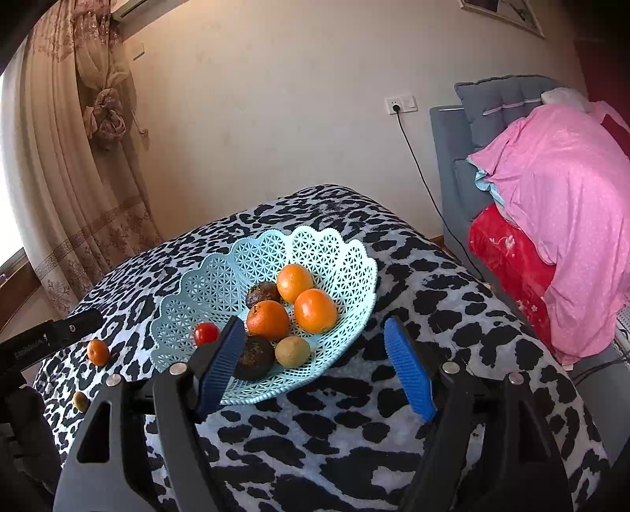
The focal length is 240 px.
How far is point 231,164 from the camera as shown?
1.149 m

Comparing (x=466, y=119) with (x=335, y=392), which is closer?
(x=335, y=392)

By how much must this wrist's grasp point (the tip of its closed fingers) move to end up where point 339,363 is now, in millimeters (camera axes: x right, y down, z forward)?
(21, 48, 53)

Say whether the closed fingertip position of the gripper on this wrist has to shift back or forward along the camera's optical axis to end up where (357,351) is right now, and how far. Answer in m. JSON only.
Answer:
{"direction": "forward", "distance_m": 0.058}

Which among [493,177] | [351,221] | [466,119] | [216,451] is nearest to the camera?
[216,451]

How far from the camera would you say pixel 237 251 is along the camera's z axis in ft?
0.957

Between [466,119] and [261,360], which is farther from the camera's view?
[466,119]

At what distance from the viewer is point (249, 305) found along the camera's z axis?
248 mm

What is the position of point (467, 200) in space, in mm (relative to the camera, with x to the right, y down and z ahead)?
(799, -298, 1031)

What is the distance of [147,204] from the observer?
119.6 cm

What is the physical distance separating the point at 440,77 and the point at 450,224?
890 mm

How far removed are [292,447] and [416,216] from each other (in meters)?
1.413

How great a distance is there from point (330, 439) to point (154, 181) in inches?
58.65

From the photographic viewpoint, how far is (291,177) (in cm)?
120.4

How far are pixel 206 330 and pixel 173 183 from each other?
4.191ft

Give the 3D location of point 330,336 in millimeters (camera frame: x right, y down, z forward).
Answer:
(16, 67, 202)

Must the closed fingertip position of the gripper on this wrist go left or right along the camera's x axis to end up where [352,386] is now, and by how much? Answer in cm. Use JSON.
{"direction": "right", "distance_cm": 2.9}

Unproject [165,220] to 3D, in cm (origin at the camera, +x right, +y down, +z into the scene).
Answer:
(-88.2, -22.9, 125.9)

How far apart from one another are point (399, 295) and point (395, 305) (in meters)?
0.012

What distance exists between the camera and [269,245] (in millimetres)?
296

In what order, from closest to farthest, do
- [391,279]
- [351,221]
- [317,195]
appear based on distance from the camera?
[391,279], [351,221], [317,195]

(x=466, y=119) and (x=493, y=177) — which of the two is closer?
(x=493, y=177)

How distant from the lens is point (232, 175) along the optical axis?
117.9 cm

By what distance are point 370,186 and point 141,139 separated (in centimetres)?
134.8

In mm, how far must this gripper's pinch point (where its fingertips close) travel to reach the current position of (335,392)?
73

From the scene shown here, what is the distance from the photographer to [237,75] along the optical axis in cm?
92.4

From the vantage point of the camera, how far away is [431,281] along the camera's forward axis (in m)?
0.226
